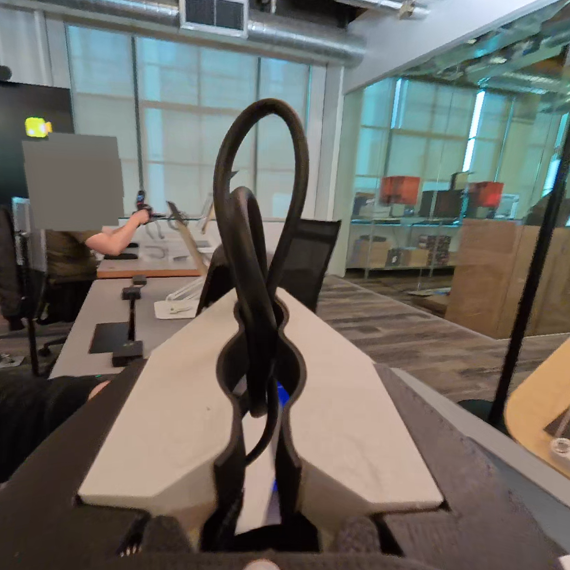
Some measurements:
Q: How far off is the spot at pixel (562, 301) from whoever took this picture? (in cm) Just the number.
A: 343.8
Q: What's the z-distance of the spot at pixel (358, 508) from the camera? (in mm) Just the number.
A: 60
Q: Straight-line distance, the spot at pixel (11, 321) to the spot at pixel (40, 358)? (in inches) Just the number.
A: 26.1
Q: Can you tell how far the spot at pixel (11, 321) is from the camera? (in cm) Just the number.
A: 179.1
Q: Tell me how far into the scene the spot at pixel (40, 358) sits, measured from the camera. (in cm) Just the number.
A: 232.8
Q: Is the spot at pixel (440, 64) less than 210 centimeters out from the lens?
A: No.
